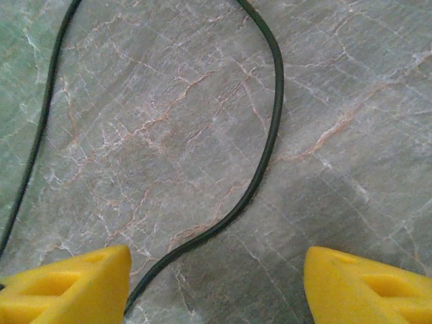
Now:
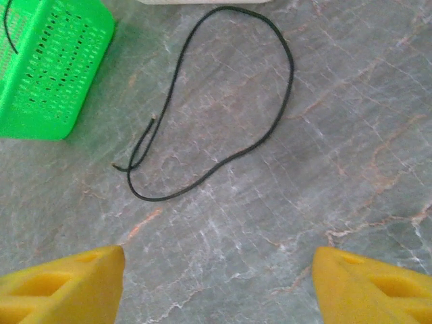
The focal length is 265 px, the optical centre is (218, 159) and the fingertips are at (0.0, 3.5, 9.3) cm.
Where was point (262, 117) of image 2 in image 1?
[231, 160]
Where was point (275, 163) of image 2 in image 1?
[274, 257]
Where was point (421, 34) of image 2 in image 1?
out of view
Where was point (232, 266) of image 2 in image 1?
out of view
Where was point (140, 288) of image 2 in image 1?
out of view
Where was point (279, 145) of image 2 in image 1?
[277, 218]
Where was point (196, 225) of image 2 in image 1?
out of view
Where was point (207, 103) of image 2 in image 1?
[115, 138]
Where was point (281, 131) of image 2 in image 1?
[274, 188]
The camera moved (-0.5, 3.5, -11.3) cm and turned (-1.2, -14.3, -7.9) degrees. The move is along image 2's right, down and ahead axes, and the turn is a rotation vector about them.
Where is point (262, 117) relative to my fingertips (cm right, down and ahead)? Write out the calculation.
In image 1: (231, 160)
Lens distortion: small
Without the rotation = (231, 160) rotated by (1.2, 14.3, 7.9) degrees = (299, 161)
Shift in y = 161 - 117 = 44 px
Pixels from centre = 161 - 159 = 2 px
Depth = (focal length * move down - pixels from centre * move ahead) / shift = (265 * 3.5 - 2 * (-11.3)) / 44 = (927.5 - (-22.6)) / 44 = 950.1 / 44 = 21.6 cm
Right of the camera = (x - centre x) * depth / focal length = (262 - 218) * 21.6 / 265 = 3.6 cm
Down from the camera = (y - centre y) * depth / focal length = (117 - 159) * 21.6 / 265 = -3.4 cm
From the fingertips = (right, down, depth) - fingertips = (3.6, -3.4, 21.6) - (0.0, 3.5, 9.3) = (3.6, -6.9, 12.3) cm
If I closed now, would that point be between the fingertips? no
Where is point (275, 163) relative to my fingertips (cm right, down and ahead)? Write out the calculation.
In image 1: (274, 257)
Lens distortion: small
Without the rotation = (274, 257) rotated by (1.2, 14.3, 7.9) degrees = (332, 271)
Shift in y = 271 - 163 = 108 px
Pixels from centre = 271 - 159 = 112 px
Depth = (focal length * move down - pixels from centre * move ahead) / shift = (265 * 3.5 - 112 * (-11.3)) / 108 = (927.5 - (-1265.6)) / 108 = 2193.1 / 108 = 20.3 cm
Right of the camera = (x - centre x) * depth / focal length = (275 - 218) * 20.3 / 265 = 4.4 cm
Down from the camera = (y - centre y) * depth / focal length = (163 - 159) * 20.3 / 265 = 0.3 cm
From the fingertips = (right, down, depth) - fingertips = (4.4, 0.3, 20.3) - (0.0, 3.5, 9.3) = (4.4, -3.2, 11.0) cm
If I closed now, would that point be between the fingertips? no
